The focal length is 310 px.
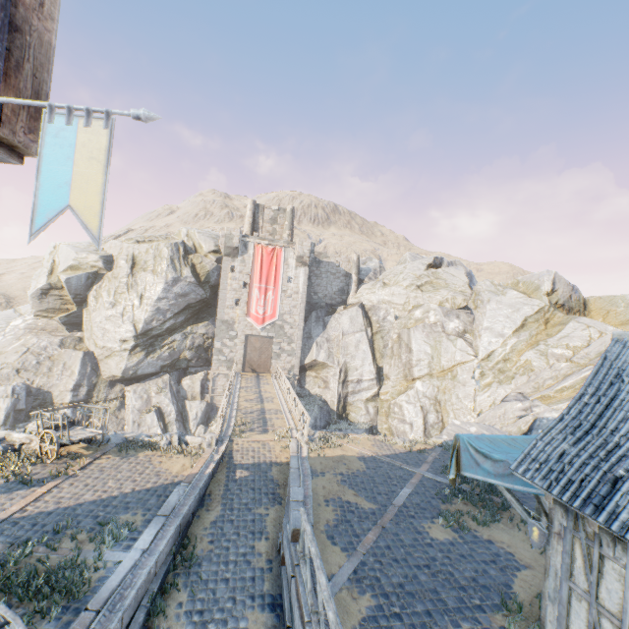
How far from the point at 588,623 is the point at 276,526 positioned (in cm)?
809

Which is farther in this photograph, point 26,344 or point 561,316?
point 26,344

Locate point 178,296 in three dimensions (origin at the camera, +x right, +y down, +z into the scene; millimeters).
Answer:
(-13843, -1849, 31984)

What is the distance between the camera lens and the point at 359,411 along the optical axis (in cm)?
3138

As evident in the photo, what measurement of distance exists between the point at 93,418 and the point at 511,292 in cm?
3157

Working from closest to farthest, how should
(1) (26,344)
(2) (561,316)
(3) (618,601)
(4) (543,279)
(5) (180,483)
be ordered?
(3) (618,601) → (5) (180,483) → (2) (561,316) → (4) (543,279) → (1) (26,344)

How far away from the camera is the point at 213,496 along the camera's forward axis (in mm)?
11414

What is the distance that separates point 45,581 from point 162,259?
2964 cm

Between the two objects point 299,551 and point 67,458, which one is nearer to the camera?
point 299,551

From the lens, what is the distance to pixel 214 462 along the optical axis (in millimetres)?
12578

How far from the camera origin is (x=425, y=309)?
32312 millimetres

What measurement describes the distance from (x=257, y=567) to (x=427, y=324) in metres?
25.9

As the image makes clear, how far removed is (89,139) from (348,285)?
3742 centimetres

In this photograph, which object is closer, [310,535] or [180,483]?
[310,535]

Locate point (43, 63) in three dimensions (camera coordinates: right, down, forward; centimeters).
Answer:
(-174, -162, 202)

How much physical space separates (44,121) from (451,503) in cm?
1385

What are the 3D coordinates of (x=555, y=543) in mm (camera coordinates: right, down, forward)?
(4543, 4321, 5922)

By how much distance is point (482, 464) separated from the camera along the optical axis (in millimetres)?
8367

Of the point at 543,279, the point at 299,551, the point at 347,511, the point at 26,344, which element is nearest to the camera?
the point at 299,551

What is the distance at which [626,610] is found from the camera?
4.73 metres

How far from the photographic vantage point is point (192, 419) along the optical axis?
1190 inches

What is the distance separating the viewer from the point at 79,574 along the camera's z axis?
22.1 ft

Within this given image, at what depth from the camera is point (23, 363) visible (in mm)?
28781
